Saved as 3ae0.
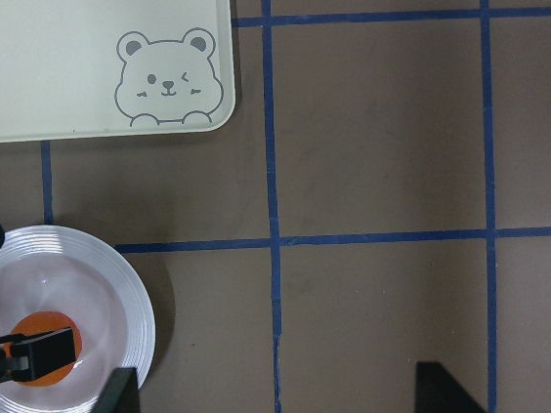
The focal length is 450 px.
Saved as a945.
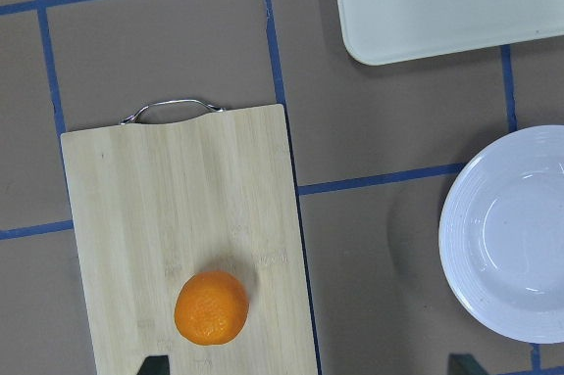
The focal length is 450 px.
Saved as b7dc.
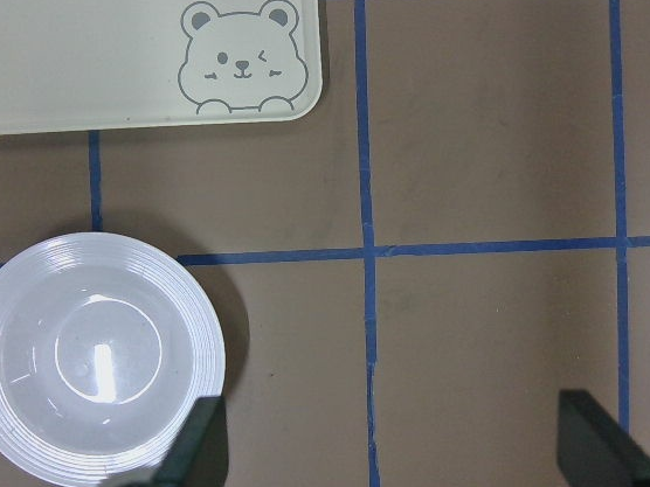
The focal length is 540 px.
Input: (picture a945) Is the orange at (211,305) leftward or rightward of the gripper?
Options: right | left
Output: left
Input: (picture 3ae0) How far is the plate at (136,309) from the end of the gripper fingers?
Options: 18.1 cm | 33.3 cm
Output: 33.3 cm
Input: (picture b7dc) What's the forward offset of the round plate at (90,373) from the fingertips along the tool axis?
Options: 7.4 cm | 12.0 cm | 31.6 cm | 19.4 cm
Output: 31.6 cm
